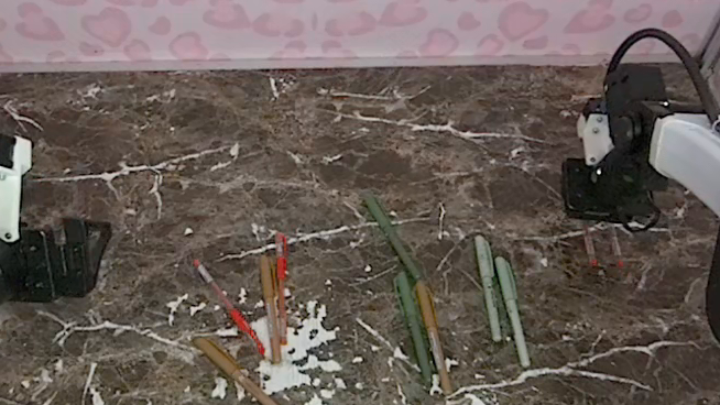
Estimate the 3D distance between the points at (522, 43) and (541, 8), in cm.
7.0
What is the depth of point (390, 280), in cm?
99.8
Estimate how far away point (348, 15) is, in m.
1.204
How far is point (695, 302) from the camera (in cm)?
97.8
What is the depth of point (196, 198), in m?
1.084
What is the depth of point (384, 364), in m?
0.931
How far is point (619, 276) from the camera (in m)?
1.002
